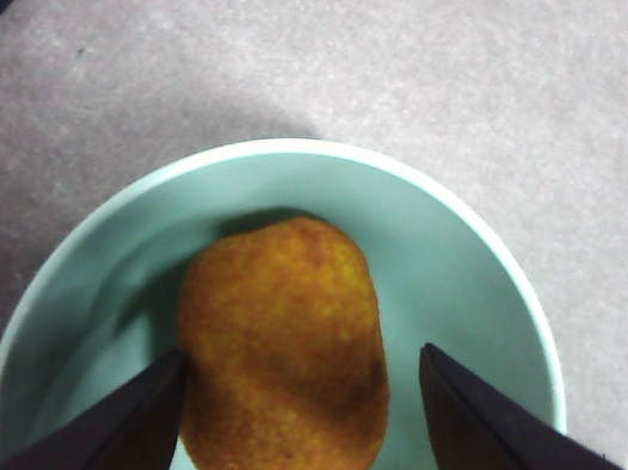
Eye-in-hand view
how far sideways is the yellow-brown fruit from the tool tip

0.006 metres left.

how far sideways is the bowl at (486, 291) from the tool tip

0.043 metres right.

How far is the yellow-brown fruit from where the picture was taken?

~0.118 metres.

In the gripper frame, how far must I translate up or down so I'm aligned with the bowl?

0.011 metres up.

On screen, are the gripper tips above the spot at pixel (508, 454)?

Yes.

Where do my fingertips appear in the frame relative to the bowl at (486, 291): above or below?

Below.

